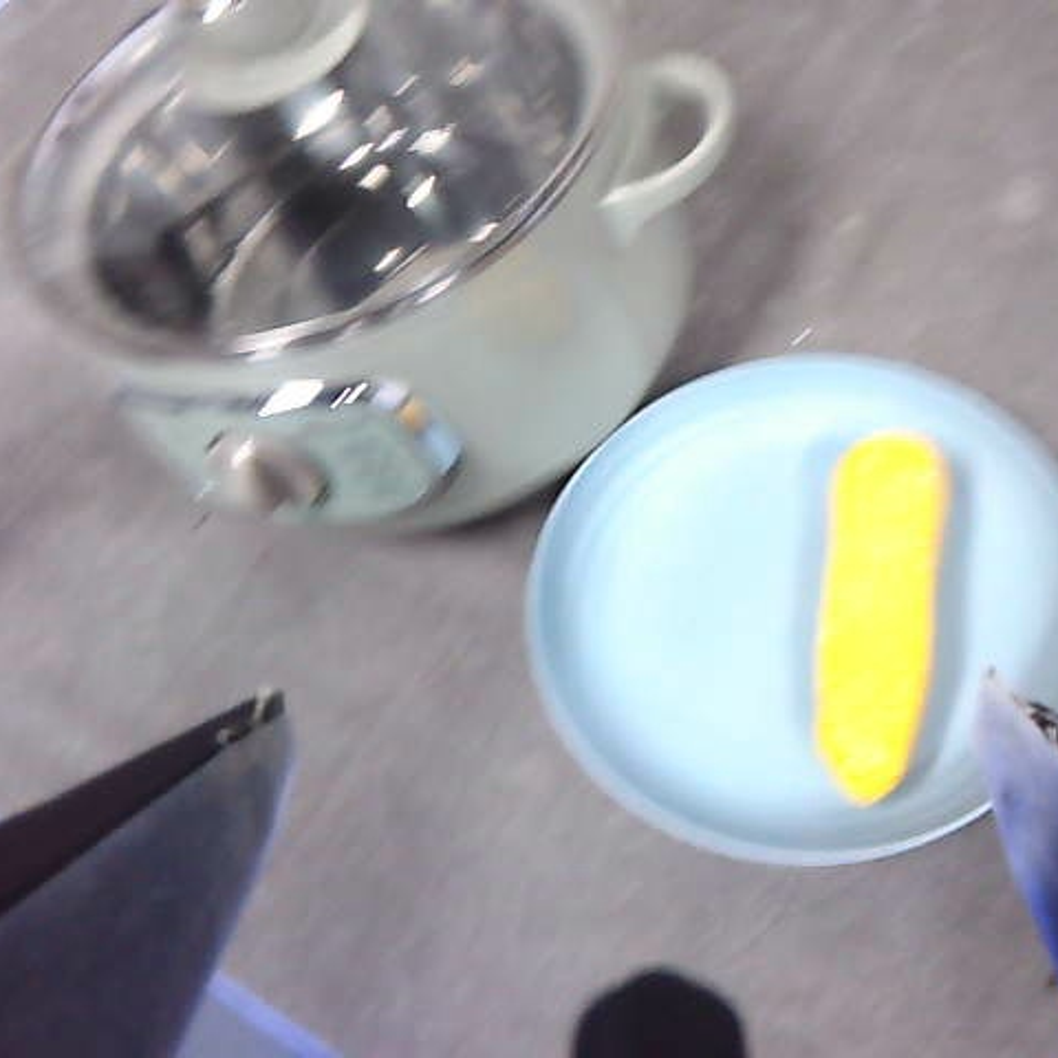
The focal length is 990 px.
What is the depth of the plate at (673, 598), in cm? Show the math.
True span ~ 19.9 cm
Edges: (625, 805), (1001, 411)
Span in the image = sqrt((1001 - 625)**2 + (805 - 411)**2) = 545 px
Depth = focal length * true span / span in the image = 990 * 19.9 / 545 = 36.1 cm
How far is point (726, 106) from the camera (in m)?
0.34
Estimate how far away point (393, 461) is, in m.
0.35
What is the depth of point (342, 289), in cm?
47.6
